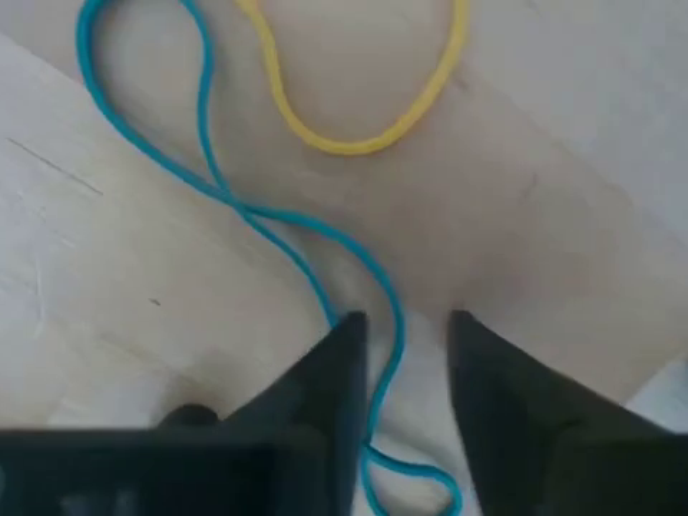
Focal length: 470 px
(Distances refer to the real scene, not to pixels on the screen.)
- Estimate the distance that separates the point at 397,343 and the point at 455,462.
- 34 millimeters
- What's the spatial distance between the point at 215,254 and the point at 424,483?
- 70 millimeters
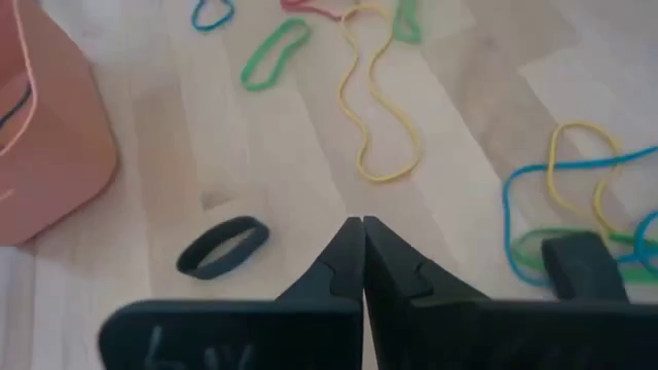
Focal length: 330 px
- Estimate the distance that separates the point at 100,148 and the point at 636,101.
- 361 millimeters
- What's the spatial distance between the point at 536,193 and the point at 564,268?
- 49 millimeters
